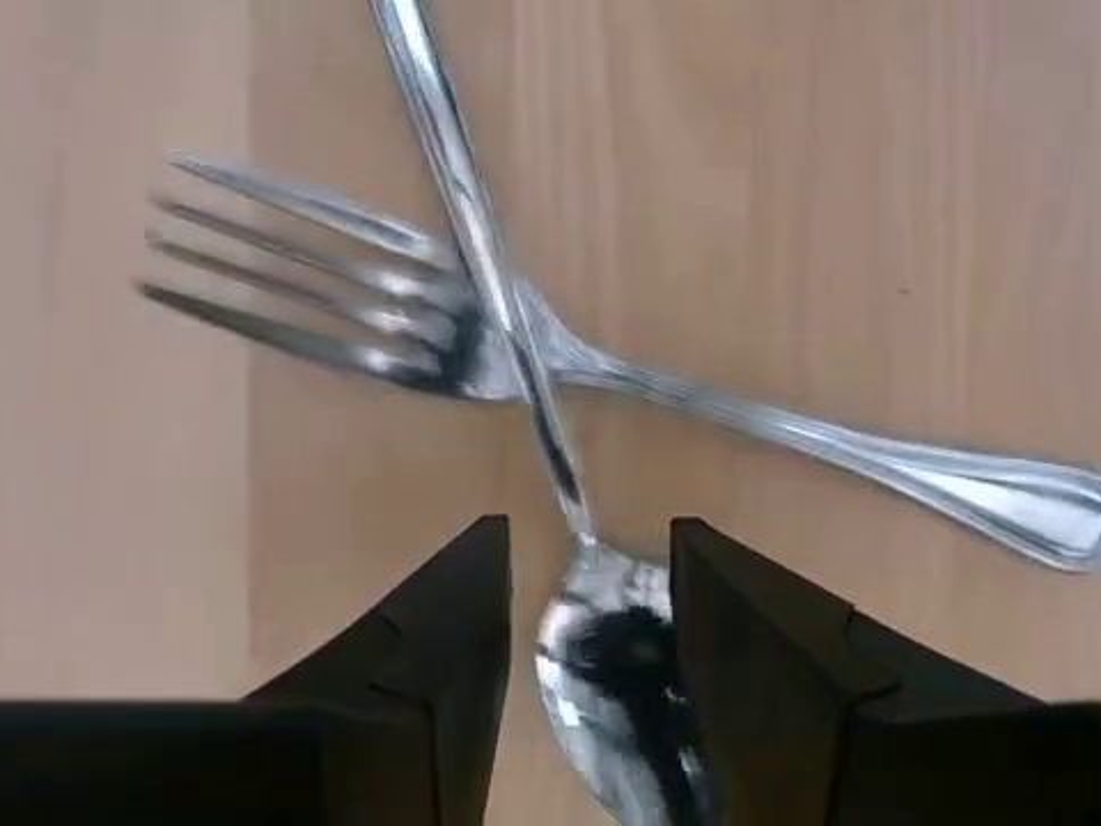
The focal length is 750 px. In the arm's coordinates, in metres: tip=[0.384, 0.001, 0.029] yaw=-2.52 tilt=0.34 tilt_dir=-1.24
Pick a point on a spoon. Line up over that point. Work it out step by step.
Spoon: pixel (604, 666)
Spot straight below the gripper: (576, 521)
Error right in the picture ~ 0.004 m
Error up in the picture ~ -0.025 m
Picture right, in the arm's axes = (cos(yaw), sin(yaw)) = (cos(-2.52), sin(-2.52)) = (-0.813, -0.582)
Picture up, in the arm's axes = (-sin(yaw), cos(yaw)) = (0.582, -0.813)
Move = error right * picture right + error up * picture up = 0.004 * (-0.813, -0.582) + (-0.025) * (0.582, -0.813) = (-0.018, 0.018) m
Target = tip + move = (0.384, 0.001) + (-0.018, 0.018) = (0.366, 0.019) m
Length of the move = sqrt((-0.018)**2 + 0.018**2) = 0.025 m
Lined up before moving (within 0.02 m)? 0.025 >= 0.02, so no
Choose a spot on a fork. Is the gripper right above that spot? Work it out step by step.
Fork: pixel (760, 425)
Spot straight below the gripper: (576, 521)
Error right in the picture ~ 0.034 m
Error up in the picture ~ 0.017 m
Picture right, in the arm's axes = (cos(yaw), sin(yaw)) = (cos(-2.52), sin(-2.52)) = (-0.813, -0.582)
Picture up, in the arm's axes = (-sin(yaw), cos(yaw)) = (0.582, -0.813)
Move = error right * picture right + error up * picture up = 0.034 * (-0.813, -0.582) + 0.017 * (0.582, -0.813) = (-0.018, -0.034) m
Target = tip + move = (0.384, 0.001) + (-0.018, -0.034) = (0.366, -0.033) m
Length of the move = sqrt((-0.018)**2 + (-0.034)**2) = 0.038 m
Lined up (within 0.02 m)? 0.038 >= 0.02, so no
